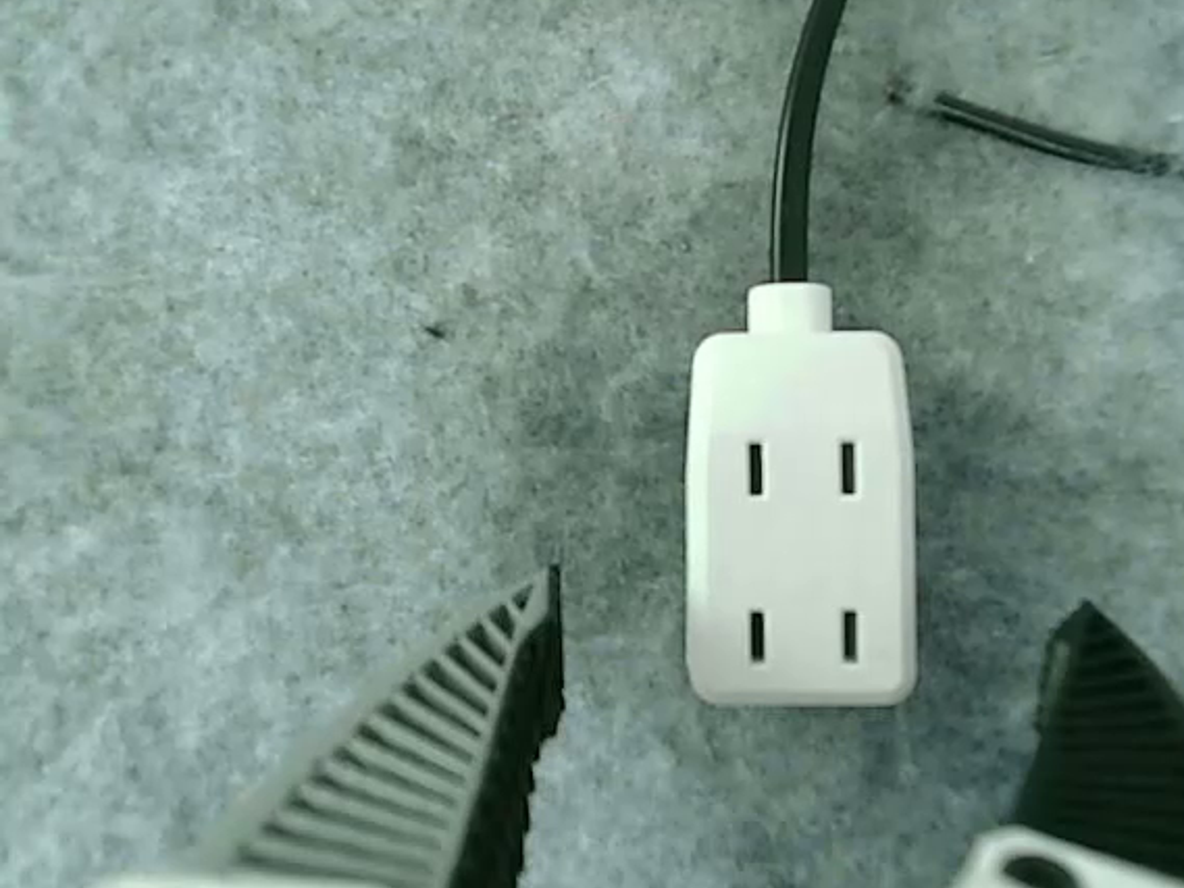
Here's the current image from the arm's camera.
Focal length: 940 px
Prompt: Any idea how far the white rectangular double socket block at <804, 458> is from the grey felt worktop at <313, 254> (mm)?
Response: 83 mm.

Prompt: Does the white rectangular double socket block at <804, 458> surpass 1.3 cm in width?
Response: Yes.

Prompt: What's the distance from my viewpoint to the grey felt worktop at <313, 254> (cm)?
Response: 14.5 cm.

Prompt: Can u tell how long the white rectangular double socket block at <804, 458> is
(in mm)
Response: 52 mm.

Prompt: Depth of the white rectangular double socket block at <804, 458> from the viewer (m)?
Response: 0.115 m.

